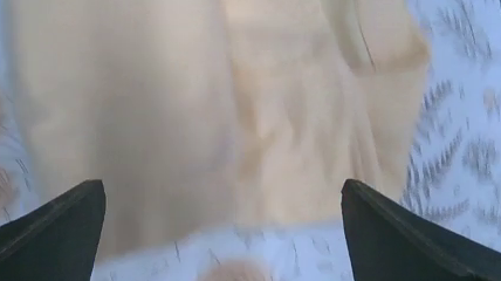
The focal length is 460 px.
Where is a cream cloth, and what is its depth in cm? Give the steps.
Position in the image: (198, 70)
Edges: (13, 55), (407, 14)
Apparent size = √((407 − 13)² + (55 − 14)²) = 396 px
Actual size ≈ 21.1 cm
Distance = focal length × actual size / apparent size = 460 × 21.1 / 396 = 24.5 cm
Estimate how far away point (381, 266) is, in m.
0.112
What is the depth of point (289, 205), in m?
0.255
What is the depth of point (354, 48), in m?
0.253
